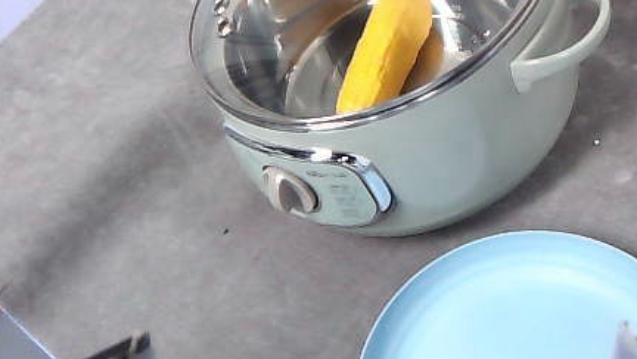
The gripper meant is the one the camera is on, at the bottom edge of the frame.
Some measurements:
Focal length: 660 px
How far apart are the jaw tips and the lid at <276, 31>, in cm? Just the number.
40.0
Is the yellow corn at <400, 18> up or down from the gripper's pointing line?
up
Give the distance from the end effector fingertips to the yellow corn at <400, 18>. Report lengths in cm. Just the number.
37.4
